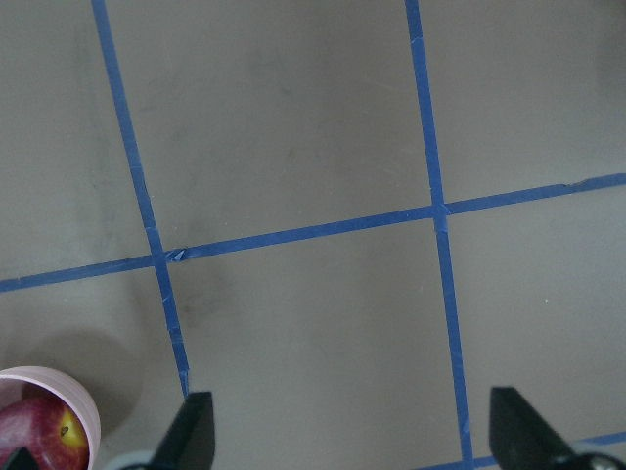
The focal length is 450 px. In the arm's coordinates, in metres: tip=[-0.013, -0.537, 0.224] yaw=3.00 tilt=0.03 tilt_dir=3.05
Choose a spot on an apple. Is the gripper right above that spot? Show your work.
Apple: at (40, 423)
Spot straight below the gripper: (324, 278)
Gap right in the image ≈ -0.218 m
Gap up in the image ≈ -0.095 m
Image right, in the arm's axes = (cos(yaw), sin(yaw)) = (cos(3.00), sin(3.00)) = (-0.990, 0.141)
Image up, in the arm's axes = (-sin(yaw), cos(yaw)) = (-0.141, -0.990)
Move = gap right * image right + gap up * image up = -0.218 * (-0.990, 0.141) + (-0.095) * (-0.141, -0.990) = (0.229, 0.063) m
New position = tip + move = (-0.013, -0.537) + (0.229, 0.063) = (0.216, -0.474) m
Distance to move = sqrt(0.229^2 + 0.063^2) = 0.238 m
Lined up (within 0.02 m)? 0.238 >= 0.02, so no
